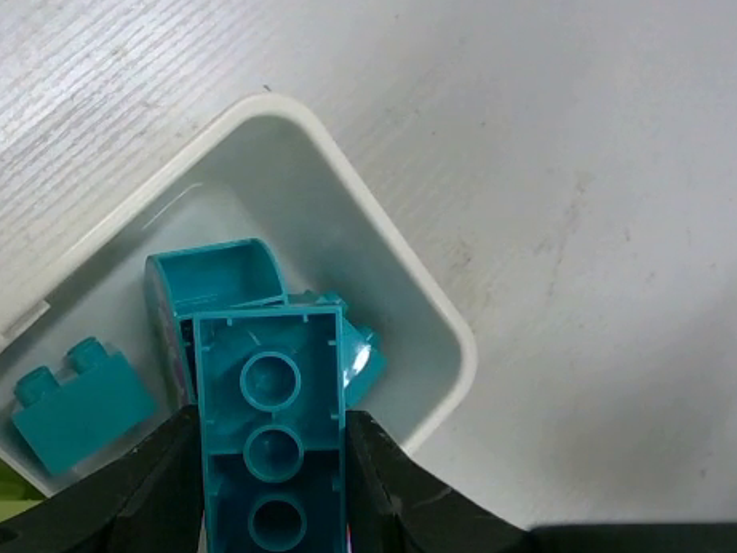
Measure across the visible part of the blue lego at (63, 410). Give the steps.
Physical size ≈ 3.2 cm
Opposite edges: (23, 436), (133, 368)
Size in the image = √((133 − 23)² + (436 − 368)²) = 129 px
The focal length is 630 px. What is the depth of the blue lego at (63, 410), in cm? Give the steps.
Depth = focal length × physical size / size in the image = 630 × 3.2 / 129 = 15.6 cm
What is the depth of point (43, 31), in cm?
17.9
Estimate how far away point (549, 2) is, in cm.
24.5
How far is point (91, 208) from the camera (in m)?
0.190
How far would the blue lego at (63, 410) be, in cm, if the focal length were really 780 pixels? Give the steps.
Depth = focal length × physical size / size in the image = 780 × 3.2 / 129 = 19.3 cm
